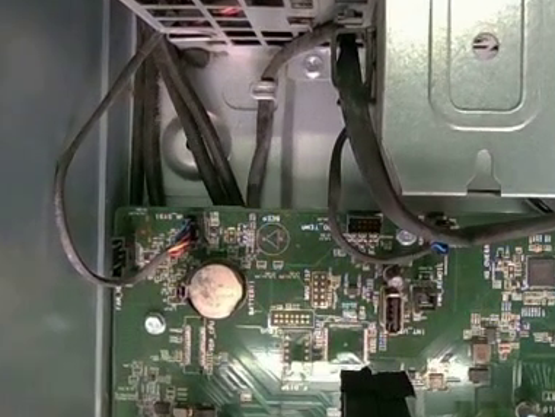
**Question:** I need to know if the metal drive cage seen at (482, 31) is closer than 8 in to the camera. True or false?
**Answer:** true

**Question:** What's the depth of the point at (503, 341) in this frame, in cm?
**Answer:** 21.4

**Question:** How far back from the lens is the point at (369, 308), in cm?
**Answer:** 21.8

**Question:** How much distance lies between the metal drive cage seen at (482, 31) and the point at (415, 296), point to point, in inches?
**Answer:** 4.5

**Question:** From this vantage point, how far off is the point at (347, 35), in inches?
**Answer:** 6.1

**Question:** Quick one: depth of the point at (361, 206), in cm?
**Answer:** 22.6

